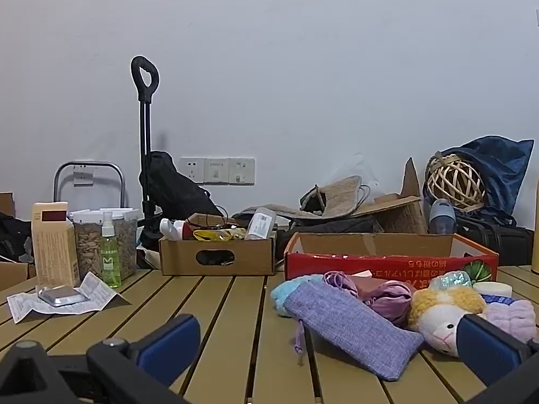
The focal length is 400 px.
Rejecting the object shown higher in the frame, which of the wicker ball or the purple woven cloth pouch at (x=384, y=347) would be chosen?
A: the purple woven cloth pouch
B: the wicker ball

A

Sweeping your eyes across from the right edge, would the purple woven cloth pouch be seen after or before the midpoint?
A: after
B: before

B

